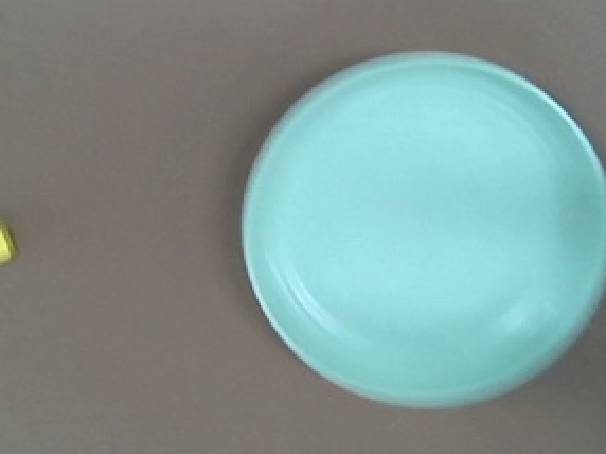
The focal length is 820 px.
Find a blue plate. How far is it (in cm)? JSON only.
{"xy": [429, 213], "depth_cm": 46.6}
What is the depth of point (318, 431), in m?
0.514
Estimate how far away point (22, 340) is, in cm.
52.7
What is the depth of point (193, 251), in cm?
49.7
